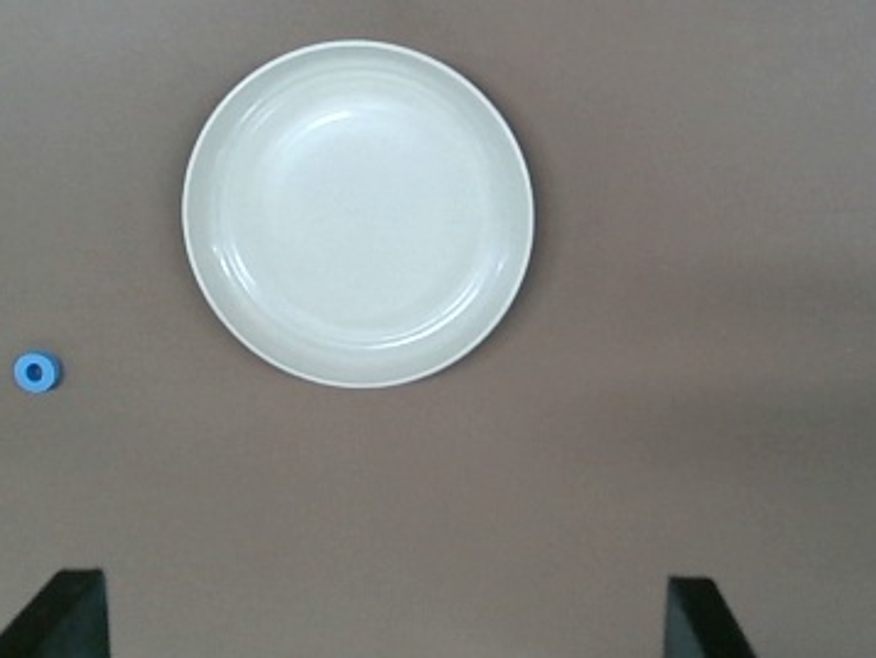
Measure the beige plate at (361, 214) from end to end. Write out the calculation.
Real size: about 19.9 cm
Opposite edges: (182, 214), (536, 214)
Size in pixels = 536 - 182 = 354 px
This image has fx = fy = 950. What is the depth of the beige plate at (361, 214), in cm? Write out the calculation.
Depth = focal length * real size / size in pixels = 950 * 19.9 / 354 = 53.4 cm
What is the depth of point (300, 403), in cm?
58.3
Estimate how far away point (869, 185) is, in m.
0.552
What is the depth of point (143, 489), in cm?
59.6
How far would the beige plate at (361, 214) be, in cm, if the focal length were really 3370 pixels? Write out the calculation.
Depth = focal length * real size / size in pixels = 3370 * 19.9 / 354 = 189.4 cm
